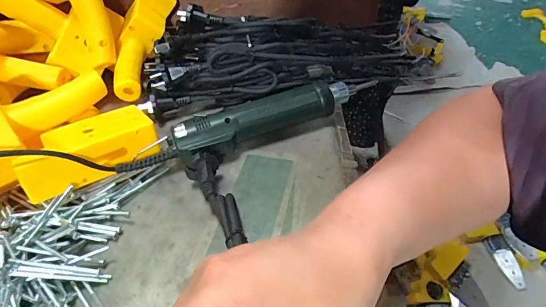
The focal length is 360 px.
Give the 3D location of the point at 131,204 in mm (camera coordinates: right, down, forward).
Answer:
(-141, 50, 360)

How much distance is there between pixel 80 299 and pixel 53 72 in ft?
0.91

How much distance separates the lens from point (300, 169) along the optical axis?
37.5 cm

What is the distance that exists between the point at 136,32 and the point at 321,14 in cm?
25.3

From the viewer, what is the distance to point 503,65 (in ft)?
6.61

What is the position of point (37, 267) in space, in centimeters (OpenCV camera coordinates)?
(-19.0, 9.2, 29.1)

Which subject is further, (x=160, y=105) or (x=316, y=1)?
(x=316, y=1)

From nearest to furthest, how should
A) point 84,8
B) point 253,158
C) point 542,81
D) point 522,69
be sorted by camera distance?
point 542,81
point 253,158
point 84,8
point 522,69

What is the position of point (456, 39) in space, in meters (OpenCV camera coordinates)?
(1.116, -0.698, 2.201)

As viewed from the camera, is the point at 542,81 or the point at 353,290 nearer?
the point at 353,290

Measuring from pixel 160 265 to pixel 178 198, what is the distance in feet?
0.23

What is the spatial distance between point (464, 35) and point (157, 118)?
236.3 cm

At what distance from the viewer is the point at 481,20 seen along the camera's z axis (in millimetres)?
2430

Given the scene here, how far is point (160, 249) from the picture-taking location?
0.32 m

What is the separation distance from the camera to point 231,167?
386mm

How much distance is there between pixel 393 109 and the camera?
1707 millimetres

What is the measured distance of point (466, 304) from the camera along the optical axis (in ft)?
3.43

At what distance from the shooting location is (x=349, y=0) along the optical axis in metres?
0.51

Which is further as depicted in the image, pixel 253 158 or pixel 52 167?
pixel 253 158

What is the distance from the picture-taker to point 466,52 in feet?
6.92

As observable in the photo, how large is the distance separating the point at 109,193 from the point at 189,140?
0.307ft

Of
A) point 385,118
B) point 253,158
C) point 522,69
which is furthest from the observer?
point 522,69

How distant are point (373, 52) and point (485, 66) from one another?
185.5 cm
